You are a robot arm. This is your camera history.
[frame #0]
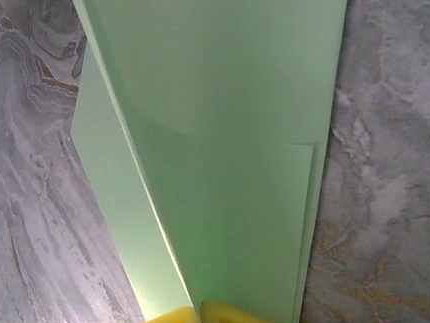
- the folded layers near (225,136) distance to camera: 10 centimetres
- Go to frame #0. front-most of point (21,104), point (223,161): Point (223,161)
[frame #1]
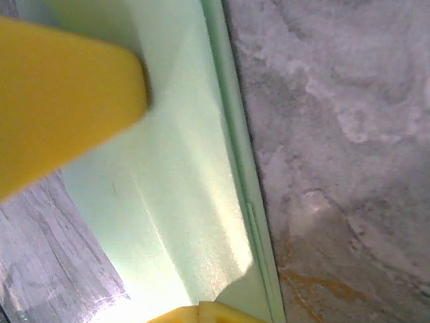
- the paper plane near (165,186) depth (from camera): 9 centimetres
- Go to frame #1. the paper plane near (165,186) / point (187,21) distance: 4 centimetres
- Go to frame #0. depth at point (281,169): 9 centimetres
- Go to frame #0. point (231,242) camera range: 10 centimetres
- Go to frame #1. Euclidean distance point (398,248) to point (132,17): 7 centimetres
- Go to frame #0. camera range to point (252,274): 9 centimetres
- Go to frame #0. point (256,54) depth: 10 centimetres
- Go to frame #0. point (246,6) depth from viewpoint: 10 centimetres
